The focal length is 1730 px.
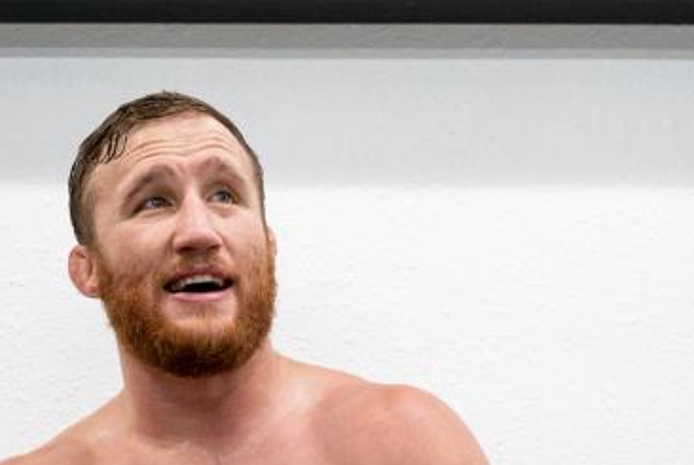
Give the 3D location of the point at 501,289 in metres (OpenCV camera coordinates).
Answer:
(0.17, 0.06, 1.95)

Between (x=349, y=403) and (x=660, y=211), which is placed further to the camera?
(x=660, y=211)

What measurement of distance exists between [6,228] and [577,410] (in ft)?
2.25

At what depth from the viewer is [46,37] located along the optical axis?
2.06 metres

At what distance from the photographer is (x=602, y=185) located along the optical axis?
6.47 ft

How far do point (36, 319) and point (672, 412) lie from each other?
2.37 ft

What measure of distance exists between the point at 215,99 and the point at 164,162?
428 mm

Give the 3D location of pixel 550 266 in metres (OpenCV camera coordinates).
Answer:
(0.23, 0.04, 1.95)

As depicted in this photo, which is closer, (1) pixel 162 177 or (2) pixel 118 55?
(1) pixel 162 177

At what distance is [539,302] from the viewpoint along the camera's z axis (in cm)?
194

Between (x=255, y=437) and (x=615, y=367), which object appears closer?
(x=255, y=437)

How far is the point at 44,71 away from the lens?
2.05m

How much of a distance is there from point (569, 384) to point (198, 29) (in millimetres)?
606

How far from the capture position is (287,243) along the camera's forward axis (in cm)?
197

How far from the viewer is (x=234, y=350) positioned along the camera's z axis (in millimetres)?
1569

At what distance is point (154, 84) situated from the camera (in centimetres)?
204

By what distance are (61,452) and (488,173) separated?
62 centimetres

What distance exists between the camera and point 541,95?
200 cm

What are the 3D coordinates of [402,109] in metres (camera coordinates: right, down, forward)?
(0.07, -0.14, 2.01)

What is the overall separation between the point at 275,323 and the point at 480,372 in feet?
0.77

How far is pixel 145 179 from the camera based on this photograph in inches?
63.4
